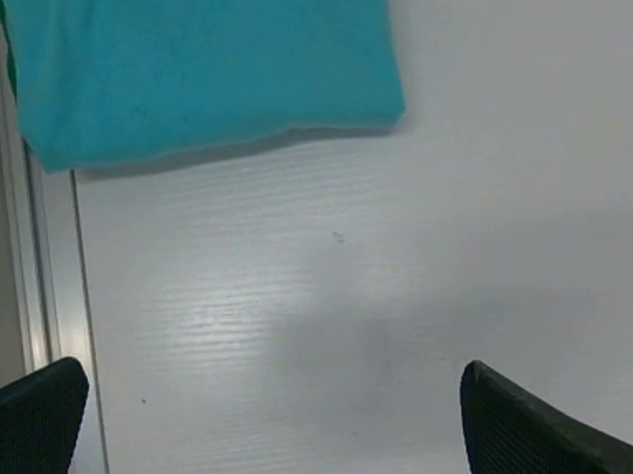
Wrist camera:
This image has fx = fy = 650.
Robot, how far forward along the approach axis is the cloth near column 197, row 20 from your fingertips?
0.227 m
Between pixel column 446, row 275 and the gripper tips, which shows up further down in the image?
the gripper tips
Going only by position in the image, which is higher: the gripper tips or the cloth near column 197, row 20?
the cloth near column 197, row 20
